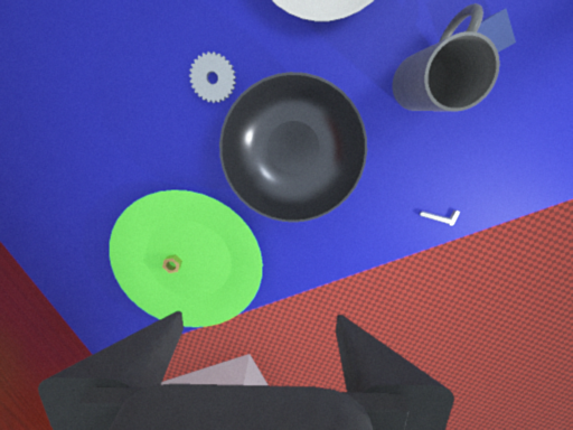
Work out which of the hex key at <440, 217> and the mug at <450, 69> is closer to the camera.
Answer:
The mug.
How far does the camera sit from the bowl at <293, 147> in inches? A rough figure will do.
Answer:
About 17 inches.
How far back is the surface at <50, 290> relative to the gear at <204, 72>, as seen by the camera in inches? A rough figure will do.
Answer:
About 5 inches.
